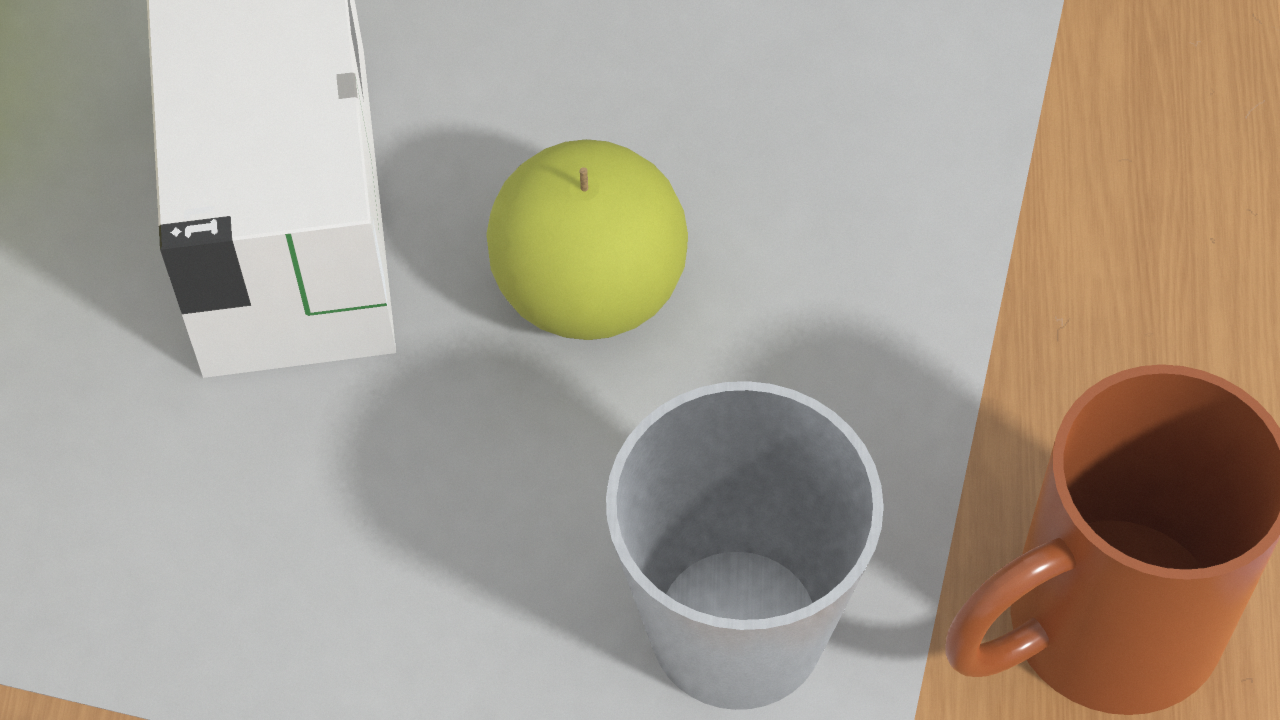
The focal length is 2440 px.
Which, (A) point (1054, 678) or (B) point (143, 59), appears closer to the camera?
(A) point (1054, 678)

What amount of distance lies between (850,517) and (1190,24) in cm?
27.9

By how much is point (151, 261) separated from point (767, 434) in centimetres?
24.5

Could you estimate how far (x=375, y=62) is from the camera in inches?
35.21

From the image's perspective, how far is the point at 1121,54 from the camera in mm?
893

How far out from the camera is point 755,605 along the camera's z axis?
780 millimetres

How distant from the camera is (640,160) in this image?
0.807m

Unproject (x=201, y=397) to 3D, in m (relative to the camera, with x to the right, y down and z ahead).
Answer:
(-0.148, 0.013, 0.825)

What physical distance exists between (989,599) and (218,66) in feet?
0.993

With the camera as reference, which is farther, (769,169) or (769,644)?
(769,169)

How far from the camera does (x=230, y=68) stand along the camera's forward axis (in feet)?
2.597

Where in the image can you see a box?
(268, 182)

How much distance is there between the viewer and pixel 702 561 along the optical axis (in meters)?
0.788

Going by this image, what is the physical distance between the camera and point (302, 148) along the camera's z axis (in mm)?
776

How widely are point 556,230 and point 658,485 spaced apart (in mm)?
98

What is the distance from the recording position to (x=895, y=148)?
2.863 ft

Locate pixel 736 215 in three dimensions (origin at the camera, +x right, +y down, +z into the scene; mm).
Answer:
(34, -51, 859)

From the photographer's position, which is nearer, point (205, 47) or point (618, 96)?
point (205, 47)
